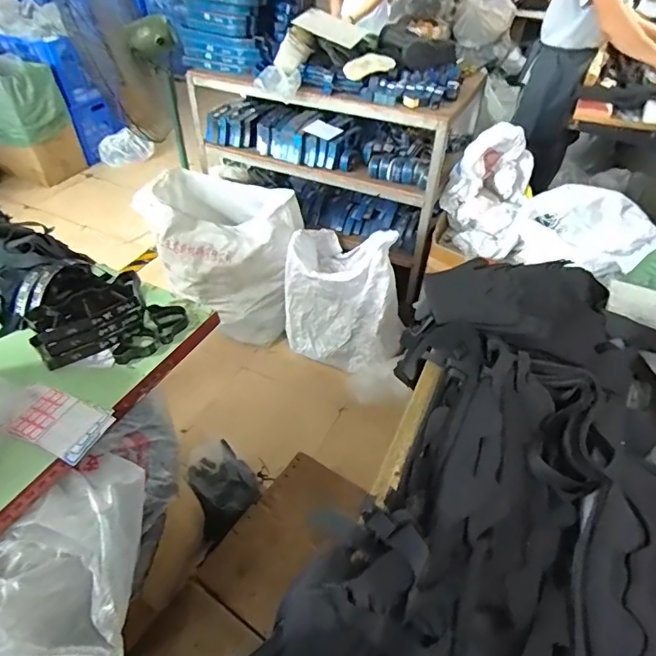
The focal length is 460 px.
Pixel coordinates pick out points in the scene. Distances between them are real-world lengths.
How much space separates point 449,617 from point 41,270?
3.810 ft

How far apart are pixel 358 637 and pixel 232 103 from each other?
7.003 ft

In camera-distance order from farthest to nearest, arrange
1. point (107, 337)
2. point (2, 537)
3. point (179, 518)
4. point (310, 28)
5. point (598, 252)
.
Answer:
point (310, 28) > point (598, 252) > point (179, 518) > point (107, 337) > point (2, 537)

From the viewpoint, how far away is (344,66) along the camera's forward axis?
165.6 cm

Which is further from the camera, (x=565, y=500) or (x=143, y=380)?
(x=143, y=380)

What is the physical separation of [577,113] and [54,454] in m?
1.865

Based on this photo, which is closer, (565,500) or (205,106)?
(565,500)

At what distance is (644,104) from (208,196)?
1.726 m

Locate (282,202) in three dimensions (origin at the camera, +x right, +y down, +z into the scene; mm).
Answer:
(-185, -506, 1875)

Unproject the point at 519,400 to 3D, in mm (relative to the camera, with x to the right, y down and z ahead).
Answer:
(257, 97, 622)

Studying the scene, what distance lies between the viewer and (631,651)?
42.7 cm

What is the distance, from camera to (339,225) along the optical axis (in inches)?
86.93

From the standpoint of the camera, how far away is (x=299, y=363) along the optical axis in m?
2.043

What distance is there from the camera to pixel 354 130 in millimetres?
1980

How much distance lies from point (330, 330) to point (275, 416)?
17.22 inches

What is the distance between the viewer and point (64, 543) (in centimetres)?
84.8

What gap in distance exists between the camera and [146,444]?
108.9 centimetres

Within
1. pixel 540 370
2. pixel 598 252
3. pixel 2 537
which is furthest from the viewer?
pixel 598 252

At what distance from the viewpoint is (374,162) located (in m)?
1.805

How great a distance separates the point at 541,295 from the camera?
0.749m

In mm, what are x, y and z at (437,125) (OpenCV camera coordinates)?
(373, -692, 1588)

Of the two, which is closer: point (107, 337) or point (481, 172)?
point (107, 337)

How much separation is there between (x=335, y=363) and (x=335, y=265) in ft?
1.401
